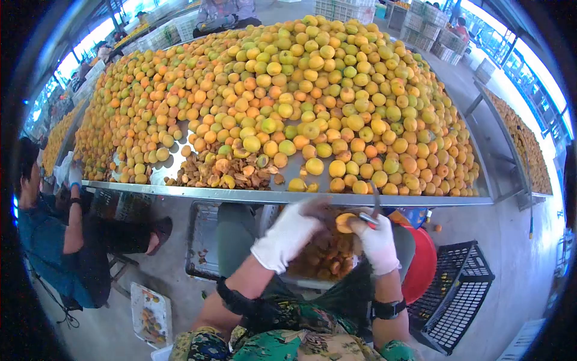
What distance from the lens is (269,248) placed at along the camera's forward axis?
0.849 feet

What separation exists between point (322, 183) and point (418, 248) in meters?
0.538

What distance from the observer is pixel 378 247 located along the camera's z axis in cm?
28.4

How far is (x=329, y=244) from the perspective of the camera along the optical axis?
62.0 cm

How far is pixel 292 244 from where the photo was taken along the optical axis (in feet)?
0.873

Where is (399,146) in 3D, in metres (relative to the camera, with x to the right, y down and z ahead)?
(0.289, -0.113, 0.455)

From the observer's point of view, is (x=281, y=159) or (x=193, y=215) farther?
(x=193, y=215)

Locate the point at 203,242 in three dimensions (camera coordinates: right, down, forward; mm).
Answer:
(-430, 257, 754)

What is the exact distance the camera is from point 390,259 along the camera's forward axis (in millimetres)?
275

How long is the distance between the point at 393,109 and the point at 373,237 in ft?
1.277

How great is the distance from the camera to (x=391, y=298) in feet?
0.841

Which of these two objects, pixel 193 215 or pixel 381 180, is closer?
pixel 381 180

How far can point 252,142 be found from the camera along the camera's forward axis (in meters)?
0.449

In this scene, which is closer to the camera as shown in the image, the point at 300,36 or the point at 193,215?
the point at 300,36

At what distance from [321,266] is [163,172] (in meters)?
0.596

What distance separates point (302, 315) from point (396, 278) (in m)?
0.211

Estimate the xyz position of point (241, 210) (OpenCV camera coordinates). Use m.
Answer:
(-0.142, 0.062, 0.465)

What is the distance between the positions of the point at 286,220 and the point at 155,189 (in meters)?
0.390

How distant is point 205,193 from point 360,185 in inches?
14.28

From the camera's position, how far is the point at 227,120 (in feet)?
1.623

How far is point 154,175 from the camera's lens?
465mm
